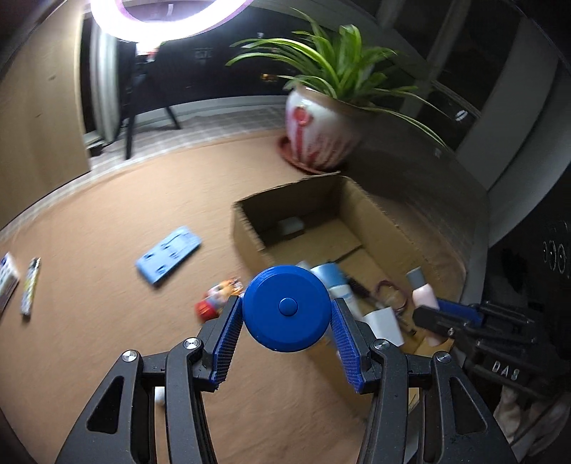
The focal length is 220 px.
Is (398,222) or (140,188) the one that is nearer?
(140,188)

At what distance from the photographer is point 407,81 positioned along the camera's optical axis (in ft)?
3.120

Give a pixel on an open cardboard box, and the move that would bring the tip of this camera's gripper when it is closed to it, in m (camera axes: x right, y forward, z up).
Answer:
[246, 228], offset (-0.036, 0.067, 0.048)

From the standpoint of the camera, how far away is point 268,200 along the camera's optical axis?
24.3 centimetres

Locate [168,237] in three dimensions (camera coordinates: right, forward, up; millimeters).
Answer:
(-142, 235, 7)

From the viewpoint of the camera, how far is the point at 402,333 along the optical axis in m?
0.234

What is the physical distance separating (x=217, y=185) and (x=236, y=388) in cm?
27.3

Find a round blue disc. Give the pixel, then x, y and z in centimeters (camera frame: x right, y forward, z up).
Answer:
(287,308), at (0.0, 10.7, -3.3)

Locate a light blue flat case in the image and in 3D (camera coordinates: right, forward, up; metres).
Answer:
(167, 255), at (-0.134, 0.221, -0.014)

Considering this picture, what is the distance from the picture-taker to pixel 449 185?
24.81 inches

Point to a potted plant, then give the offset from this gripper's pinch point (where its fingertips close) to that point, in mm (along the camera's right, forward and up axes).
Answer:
(321, 131), offset (53, 176, 208)

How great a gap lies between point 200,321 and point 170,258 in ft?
0.256

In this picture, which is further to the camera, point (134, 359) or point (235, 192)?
point (235, 192)

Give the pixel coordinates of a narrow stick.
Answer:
(30, 285)

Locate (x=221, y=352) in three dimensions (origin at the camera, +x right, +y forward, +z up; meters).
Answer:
(-0.026, 0.076, -0.043)

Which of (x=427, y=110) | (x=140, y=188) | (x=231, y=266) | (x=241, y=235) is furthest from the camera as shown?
(x=427, y=110)

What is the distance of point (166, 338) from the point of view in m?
0.176

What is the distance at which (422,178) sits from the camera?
56.0 centimetres

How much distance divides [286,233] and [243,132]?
30.2 centimetres

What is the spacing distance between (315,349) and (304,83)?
0.360 m

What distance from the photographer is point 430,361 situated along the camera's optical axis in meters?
0.064

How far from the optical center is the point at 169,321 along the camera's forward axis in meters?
0.187
